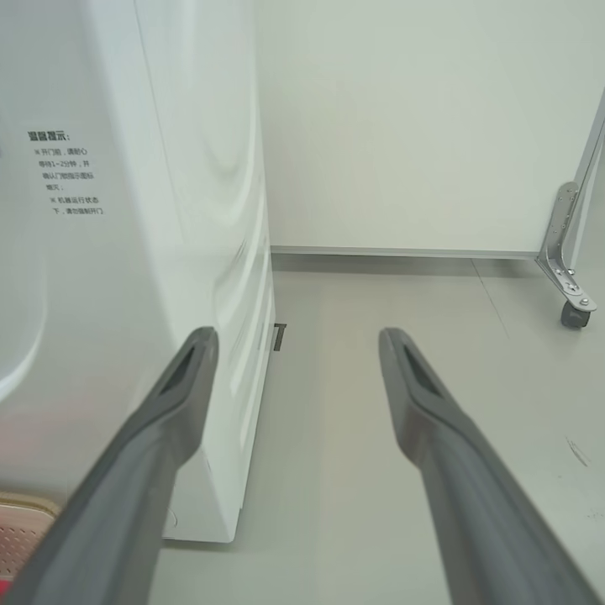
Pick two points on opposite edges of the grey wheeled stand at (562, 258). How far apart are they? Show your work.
Real size ≈ 25.5 cm
Edge pixels: (555, 202), (572, 328)
Size in pixels = sqrt((572 - 555)^2 + (328 - 202)^2) = 127 px
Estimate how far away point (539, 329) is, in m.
0.78
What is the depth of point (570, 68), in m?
0.67
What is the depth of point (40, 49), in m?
0.19
